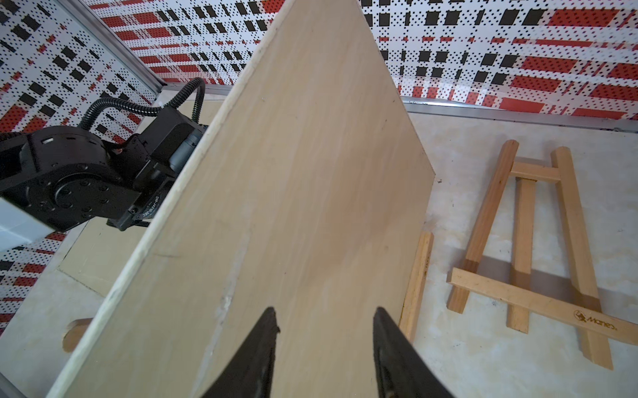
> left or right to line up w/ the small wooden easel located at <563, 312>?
Right.
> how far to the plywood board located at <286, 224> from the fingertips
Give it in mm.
68 millimetres.
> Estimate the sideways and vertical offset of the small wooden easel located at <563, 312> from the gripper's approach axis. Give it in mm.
287 millimetres right / 147 millimetres down.
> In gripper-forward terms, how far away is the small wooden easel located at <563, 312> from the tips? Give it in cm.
11.9 centimetres.
